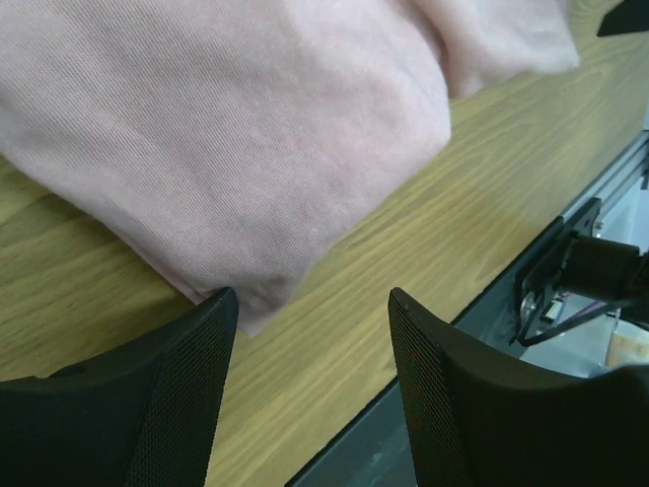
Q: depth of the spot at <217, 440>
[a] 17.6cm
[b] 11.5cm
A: [a] 17.6cm
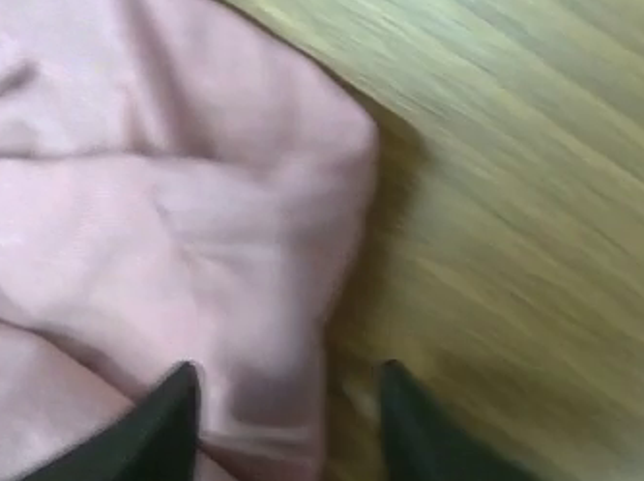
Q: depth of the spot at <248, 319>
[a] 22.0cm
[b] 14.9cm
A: [b] 14.9cm
